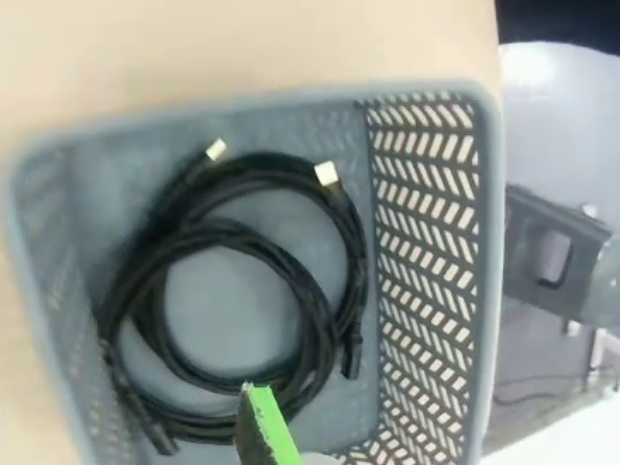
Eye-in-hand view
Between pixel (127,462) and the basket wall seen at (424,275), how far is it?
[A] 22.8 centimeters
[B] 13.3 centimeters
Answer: A
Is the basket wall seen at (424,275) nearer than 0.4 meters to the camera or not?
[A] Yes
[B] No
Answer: A
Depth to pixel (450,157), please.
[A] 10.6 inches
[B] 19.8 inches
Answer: A
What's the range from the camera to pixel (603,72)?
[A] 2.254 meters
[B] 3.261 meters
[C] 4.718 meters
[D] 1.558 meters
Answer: D
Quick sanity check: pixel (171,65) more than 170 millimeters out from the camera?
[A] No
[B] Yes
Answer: B
